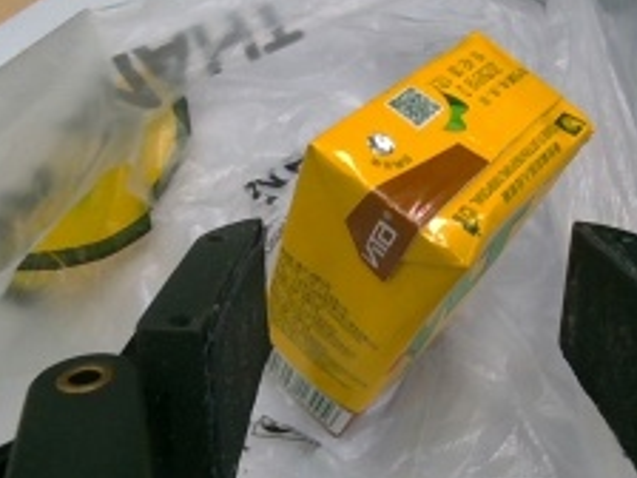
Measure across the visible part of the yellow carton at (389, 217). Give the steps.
Real size ~ 11.5 cm
Edge pixels: (270, 367), (515, 61)
Size in the image = sqrt((515 - 270)**2 + (367 - 61)**2) = 392 px
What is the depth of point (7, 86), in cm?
18.6
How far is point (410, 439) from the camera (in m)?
0.205
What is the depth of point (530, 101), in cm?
14.2
